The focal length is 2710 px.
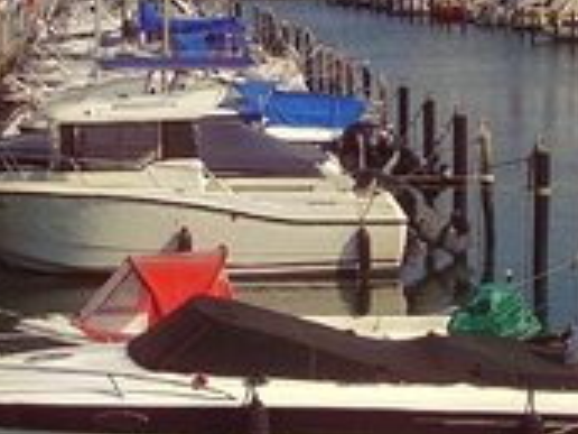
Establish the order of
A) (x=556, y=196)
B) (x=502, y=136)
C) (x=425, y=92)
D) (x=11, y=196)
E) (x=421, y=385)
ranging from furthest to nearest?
(x=425, y=92), (x=502, y=136), (x=556, y=196), (x=11, y=196), (x=421, y=385)

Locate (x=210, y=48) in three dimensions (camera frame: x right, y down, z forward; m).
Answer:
(-1.56, -3.27, 53.10)

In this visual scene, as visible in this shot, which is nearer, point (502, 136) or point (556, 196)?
point (556, 196)

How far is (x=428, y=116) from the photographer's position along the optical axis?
1663 inches

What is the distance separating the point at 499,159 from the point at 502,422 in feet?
97.4

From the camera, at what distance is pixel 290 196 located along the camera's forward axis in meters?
30.8

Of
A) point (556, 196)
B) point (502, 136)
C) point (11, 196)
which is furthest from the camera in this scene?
point (502, 136)

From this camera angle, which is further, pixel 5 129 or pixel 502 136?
pixel 502 136

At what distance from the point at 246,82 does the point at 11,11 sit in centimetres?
2977

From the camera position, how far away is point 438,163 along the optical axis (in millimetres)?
41593

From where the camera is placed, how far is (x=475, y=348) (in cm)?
2034

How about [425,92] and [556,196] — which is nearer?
[556,196]

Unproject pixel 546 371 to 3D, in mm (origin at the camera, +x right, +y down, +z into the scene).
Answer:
(1820, 1109, 20101)

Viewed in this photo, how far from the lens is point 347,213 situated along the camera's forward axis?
3091 centimetres

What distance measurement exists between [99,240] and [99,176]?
0.72 m

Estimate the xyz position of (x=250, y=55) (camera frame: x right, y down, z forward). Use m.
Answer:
(-0.78, -3.12, 52.81)

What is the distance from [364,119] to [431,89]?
28.8 m

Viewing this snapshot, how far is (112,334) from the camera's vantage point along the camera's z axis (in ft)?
70.6

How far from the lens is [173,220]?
3033cm

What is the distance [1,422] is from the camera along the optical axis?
763 inches

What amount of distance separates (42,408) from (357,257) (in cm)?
1203

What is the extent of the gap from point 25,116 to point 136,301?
1917cm

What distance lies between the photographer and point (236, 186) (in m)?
30.8
